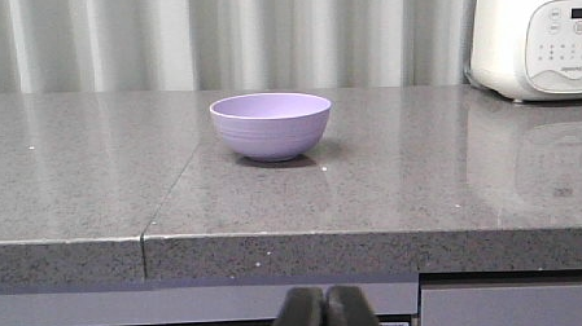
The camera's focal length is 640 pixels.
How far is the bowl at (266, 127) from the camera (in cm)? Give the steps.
Real size ≈ 11.5 cm
Edge pixels: (215, 127), (324, 127)
Size in pixels = 324 - 215 = 109 px
Depth = focal length * real size / size in pixels = 640 * 11.5 / 109 = 67.5 cm
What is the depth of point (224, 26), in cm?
112.1
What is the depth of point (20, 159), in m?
0.73
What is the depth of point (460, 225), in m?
0.53
